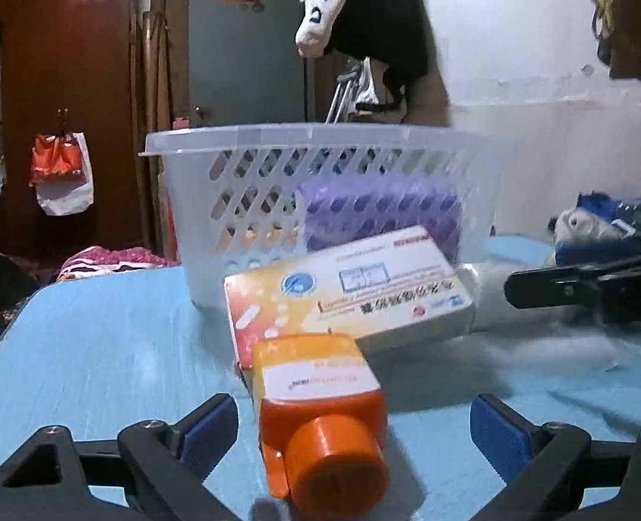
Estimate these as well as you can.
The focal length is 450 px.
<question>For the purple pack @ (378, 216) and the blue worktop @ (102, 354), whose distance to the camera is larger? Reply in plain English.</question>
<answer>The purple pack is deeper.</answer>
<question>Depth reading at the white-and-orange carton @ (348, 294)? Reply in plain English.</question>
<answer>Depth: 22.2 centimetres.</answer>
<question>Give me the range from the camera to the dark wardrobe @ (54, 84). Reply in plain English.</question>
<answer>It's roughly 195.8 centimetres from the lens.</answer>
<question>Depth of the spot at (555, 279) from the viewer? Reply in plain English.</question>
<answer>That's 18.1 centimetres.</answer>
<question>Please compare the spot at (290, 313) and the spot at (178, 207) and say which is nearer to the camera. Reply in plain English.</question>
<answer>The spot at (290, 313) is closer to the camera.</answer>
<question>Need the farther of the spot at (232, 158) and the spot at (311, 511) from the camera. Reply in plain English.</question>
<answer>That would be the spot at (232, 158).</answer>
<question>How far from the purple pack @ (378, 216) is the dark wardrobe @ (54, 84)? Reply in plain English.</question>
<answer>~239.6 centimetres</answer>
